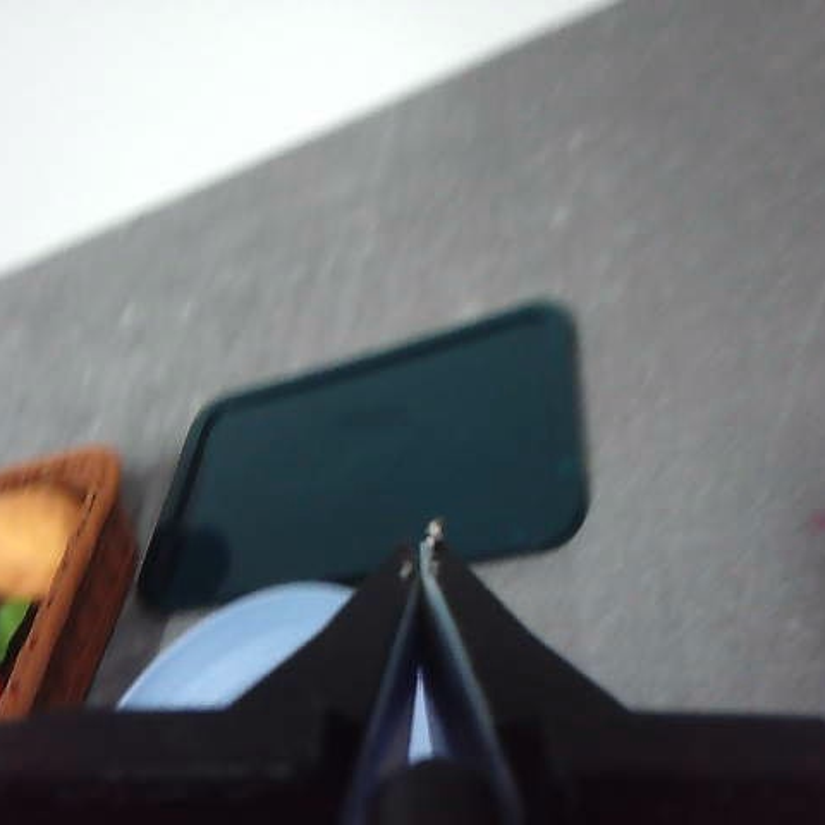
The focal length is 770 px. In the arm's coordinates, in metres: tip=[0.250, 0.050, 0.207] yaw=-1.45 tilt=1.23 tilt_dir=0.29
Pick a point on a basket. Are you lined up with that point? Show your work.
Basket: at (78, 605)
Going straight down, the gripper lands: below the picture
Error right in the picture ≈ -0.269 m
Error up in the picture ≈ 0.159 m
Picture right, in the arm's axes = (cos(yaw), sin(yaw)) = (cos(-1.45), sin(-1.45)) = (0.121, -0.993)
Picture up, in the arm's axes = (-sin(yaw), cos(yaw)) = (0.993, 0.121)
Move = error right × picture right + error up × picture up = -0.269 × (0.121, -0.993) + 0.159 × (0.993, 0.121) = (0.125, 0.286) m
Goal = tip + move = (0.250, 0.050) + (0.125, 0.286) = (0.375, 0.336) m
Length of the move = √(0.125² + 0.286²) = 0.312 m
Lined up (within 0.02 m)? 0.312 ≥ 0.02, so no
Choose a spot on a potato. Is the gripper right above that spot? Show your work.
Potato: at (18, 542)
Going straight down, the gripper lands: below the picture
Error right in the picture ≈ -0.301 m
Error up in the picture ≈ 0.192 m
Picture right, in the arm's axes = (cos(yaw), sin(yaw)) = (cos(-1.45), sin(-1.45)) = (0.121, -0.993)
Picture up, in the arm's axes = (-sin(yaw), cos(yaw)) = (0.993, 0.121)
Move = error right × picture right + error up × picture up = -0.301 × (0.121, -0.993) + 0.192 × (0.993, 0.121) = (0.154, 0.322) m
Goal = tip + move = (0.250, 0.050) + (0.154, 0.322) = (0.404, 0.372) m
Length of the move = √(0.154² + 0.322²) = 0.357 m
Lined up (within 0.02 m)? 0.357 ≥ 0.02, so no
